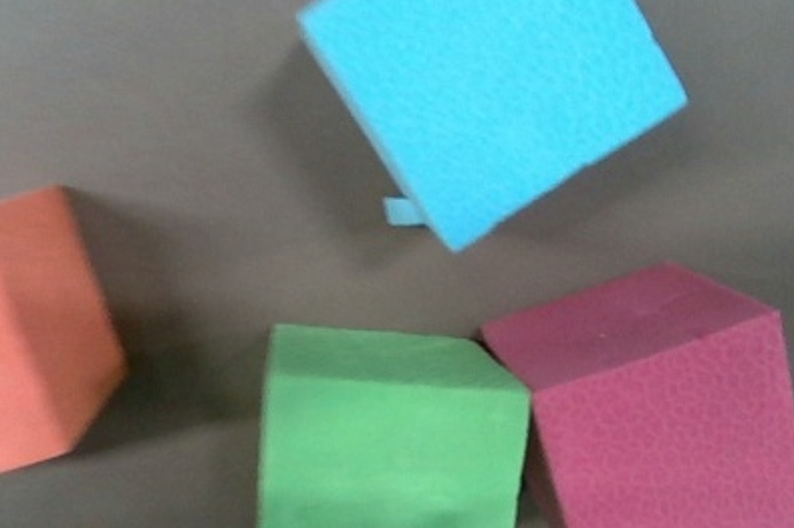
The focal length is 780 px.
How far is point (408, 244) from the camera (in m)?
0.23
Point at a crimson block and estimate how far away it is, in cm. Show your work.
Location: (664, 422)
Opposite edges: (547, 461), (790, 380)
Span in the image = sqrt((790 - 547)^2 + (461 - 380)^2) = 256 px
Actual span: about 5.9 cm
Distance from the camera = focal length * actual span / span in the image = 780 * 5.9 / 256 = 18.0 cm
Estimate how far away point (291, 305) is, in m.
0.23
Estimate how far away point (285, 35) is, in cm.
21.3
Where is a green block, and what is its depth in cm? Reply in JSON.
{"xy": [389, 472], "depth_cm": 17.7}
